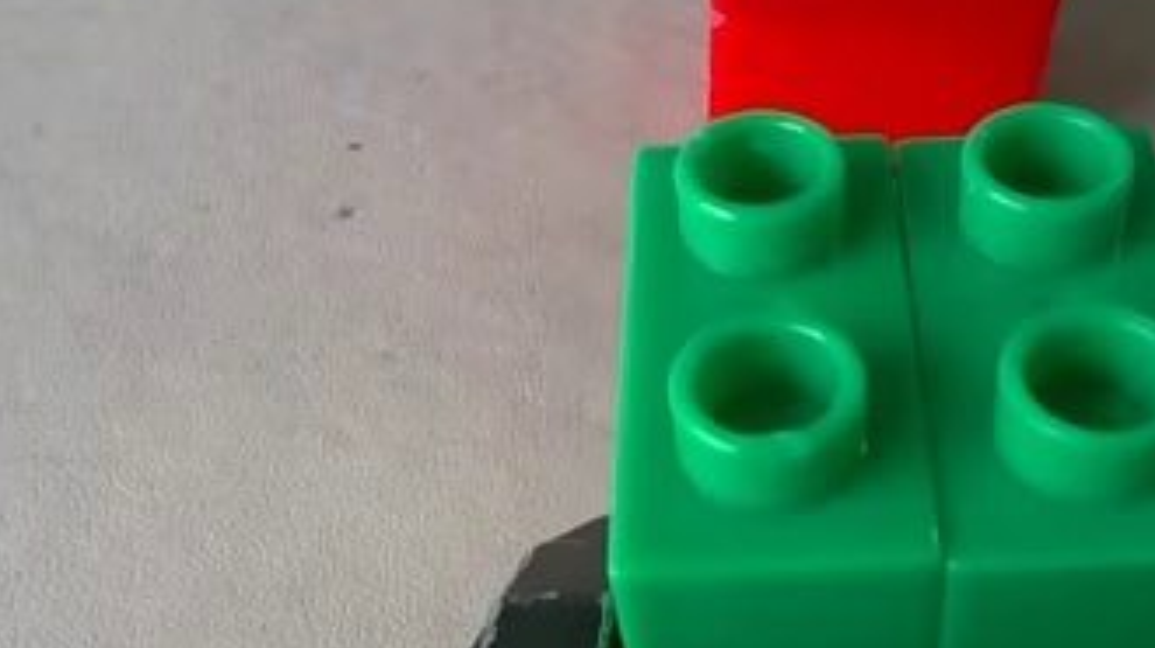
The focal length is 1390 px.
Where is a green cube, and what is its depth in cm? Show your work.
Pixel: (775, 544)
Opposite edges: (616, 448), (927, 428)
Size in the image = √((927 − 616)² + (448 − 428)²) = 312 px
Actual size ≈ 1.6 cm
Distance = focal length × actual size / size in the image = 1390 × 1.6 / 312 = 7.1 cm
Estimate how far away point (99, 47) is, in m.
0.155
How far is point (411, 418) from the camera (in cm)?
12.2
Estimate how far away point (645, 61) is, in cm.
15.6
